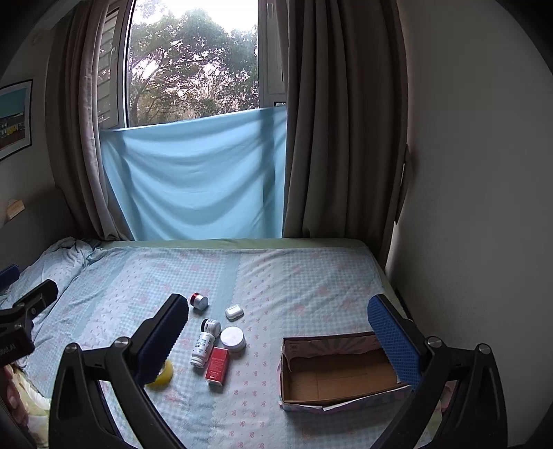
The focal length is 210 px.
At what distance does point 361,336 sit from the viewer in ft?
1.508

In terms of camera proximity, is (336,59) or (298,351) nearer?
(298,351)

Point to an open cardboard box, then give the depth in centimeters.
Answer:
[337,375], 45.3 centimeters

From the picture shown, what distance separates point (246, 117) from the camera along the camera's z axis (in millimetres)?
951

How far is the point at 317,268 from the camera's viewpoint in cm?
82.6

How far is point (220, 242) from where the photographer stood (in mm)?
1005

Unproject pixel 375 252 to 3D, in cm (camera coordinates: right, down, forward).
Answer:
(51.7, 8.8, 102.2)

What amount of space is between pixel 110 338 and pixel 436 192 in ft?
4.237

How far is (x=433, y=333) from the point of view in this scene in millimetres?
583

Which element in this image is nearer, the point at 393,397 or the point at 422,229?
the point at 393,397

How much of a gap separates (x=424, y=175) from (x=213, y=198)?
106.9cm

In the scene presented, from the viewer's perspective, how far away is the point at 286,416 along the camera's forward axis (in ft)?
1.205

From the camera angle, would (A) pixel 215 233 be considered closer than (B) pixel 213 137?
No

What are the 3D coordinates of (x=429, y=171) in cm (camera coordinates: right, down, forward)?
(58.6, -24.5, 62.7)

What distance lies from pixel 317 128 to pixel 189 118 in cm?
70.2

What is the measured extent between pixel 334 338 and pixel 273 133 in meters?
0.955

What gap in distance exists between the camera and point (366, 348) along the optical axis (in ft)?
1.581

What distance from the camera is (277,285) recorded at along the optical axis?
764mm
